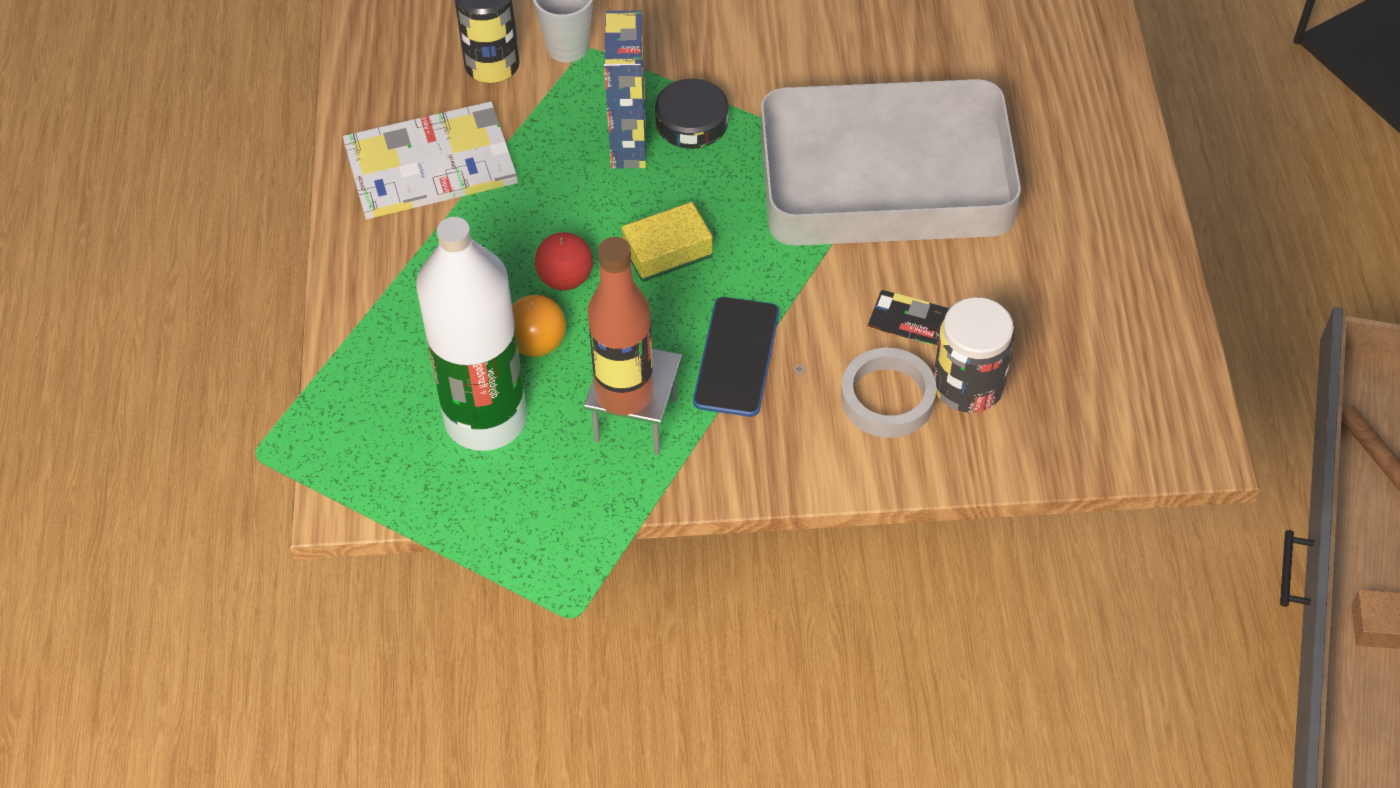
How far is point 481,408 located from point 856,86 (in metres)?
0.614

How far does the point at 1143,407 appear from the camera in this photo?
84.89 inches

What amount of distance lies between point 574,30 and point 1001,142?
0.515 m

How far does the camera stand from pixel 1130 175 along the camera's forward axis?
2.338 metres

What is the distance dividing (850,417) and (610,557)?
0.299 m

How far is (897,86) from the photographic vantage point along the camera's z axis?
2352 millimetres

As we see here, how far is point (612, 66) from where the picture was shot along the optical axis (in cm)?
220.9

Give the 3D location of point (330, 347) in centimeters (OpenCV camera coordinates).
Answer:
(-40.0, -5.0, 221.1)

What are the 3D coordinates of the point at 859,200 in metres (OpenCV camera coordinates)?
(0.181, -0.219, 2.314)

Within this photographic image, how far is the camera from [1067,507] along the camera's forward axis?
210.4cm

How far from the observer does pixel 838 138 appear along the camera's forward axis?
2.367 meters

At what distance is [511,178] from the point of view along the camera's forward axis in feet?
7.639

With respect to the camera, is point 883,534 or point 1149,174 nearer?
point 1149,174

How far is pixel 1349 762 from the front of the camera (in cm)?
237.5

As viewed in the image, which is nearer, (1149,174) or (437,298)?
(437,298)

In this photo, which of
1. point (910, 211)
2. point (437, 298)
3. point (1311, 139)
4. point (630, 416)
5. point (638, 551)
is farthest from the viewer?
point (1311, 139)

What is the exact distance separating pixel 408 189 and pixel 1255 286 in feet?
4.651

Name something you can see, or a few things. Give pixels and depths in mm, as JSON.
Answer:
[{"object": "book", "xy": [429, 160], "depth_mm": 2343}, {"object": "phone", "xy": [736, 356], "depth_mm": 2186}]
